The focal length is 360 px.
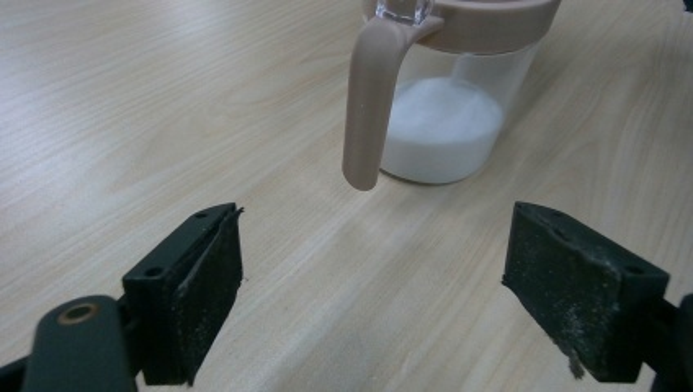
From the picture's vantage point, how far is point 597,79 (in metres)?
0.27

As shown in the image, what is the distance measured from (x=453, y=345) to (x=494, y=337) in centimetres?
1.7

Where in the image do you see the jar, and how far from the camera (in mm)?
(445,105), 155 mm

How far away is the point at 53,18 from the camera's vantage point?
0.30m

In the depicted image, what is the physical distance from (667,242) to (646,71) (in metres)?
0.18

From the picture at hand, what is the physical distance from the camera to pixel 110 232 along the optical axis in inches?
6.61

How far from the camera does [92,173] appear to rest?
0.628 ft

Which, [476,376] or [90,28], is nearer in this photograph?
[476,376]

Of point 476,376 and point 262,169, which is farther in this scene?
point 262,169

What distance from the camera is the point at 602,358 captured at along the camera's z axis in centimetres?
6.5

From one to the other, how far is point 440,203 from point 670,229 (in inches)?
4.52

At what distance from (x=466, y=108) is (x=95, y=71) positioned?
0.26 metres

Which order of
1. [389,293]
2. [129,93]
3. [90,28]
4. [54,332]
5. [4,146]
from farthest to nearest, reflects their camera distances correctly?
1. [90,28]
2. [129,93]
3. [4,146]
4. [389,293]
5. [54,332]

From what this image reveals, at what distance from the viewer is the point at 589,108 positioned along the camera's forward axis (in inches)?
9.48

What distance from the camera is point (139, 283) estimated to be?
0.06 m

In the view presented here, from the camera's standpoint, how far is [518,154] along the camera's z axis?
0.21 m

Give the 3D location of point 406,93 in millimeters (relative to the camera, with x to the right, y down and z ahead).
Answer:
(26, -45, 154)

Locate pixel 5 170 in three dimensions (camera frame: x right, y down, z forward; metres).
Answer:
(-0.185, -0.014, 0.191)
